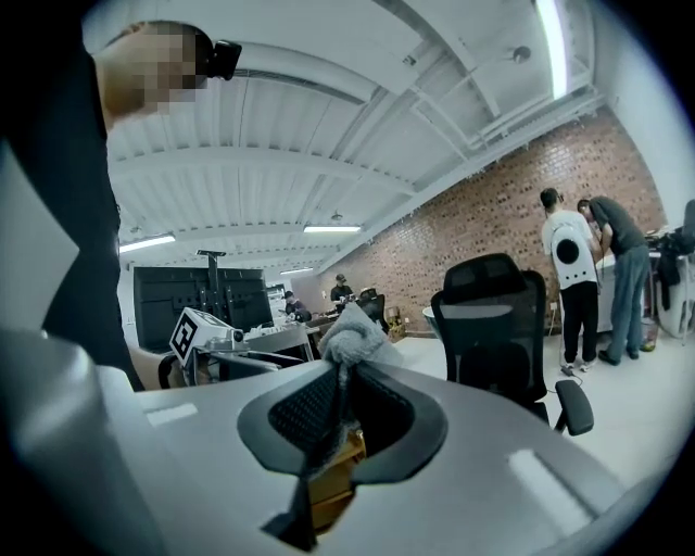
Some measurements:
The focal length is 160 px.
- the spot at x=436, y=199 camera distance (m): 2.5
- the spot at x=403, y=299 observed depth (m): 3.4
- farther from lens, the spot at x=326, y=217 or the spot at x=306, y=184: spot at x=326, y=217
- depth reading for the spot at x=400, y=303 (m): 3.5
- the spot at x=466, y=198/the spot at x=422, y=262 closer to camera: spot at x=466, y=198
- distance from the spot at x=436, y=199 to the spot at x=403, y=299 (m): 2.1
